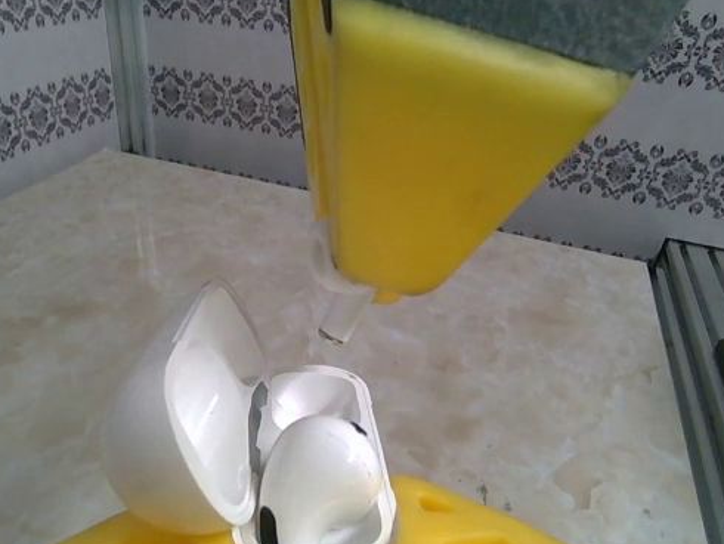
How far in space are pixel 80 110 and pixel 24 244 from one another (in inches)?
10.65

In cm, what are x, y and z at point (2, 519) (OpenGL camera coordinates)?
(-20.2, -13.9, -30.2)

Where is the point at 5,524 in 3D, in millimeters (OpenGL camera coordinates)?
(-199, -141, -300)

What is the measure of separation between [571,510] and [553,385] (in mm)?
119

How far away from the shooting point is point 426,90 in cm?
6.7

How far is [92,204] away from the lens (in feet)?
2.127

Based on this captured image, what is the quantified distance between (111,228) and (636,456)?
52.5 cm

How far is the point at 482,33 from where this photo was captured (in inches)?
2.55

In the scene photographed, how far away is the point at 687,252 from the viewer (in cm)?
69.5

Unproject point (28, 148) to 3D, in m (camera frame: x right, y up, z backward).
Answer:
(-0.405, 0.151, -0.677)

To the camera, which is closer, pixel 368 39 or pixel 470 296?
pixel 368 39

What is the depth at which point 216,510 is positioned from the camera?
0.199 feet

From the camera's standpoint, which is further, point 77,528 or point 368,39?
point 77,528

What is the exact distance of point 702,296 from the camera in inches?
23.96

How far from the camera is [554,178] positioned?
0.721m

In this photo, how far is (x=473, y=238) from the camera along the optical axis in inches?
3.22

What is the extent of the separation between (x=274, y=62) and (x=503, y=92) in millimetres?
745

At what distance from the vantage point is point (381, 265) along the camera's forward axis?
0.087 m

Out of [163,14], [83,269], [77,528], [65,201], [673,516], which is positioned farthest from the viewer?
[163,14]

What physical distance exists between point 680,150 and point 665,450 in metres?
0.386

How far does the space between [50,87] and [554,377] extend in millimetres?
659

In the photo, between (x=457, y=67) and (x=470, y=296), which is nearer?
(x=457, y=67)

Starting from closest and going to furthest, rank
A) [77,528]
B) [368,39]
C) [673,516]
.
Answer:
1. [368,39]
2. [77,528]
3. [673,516]
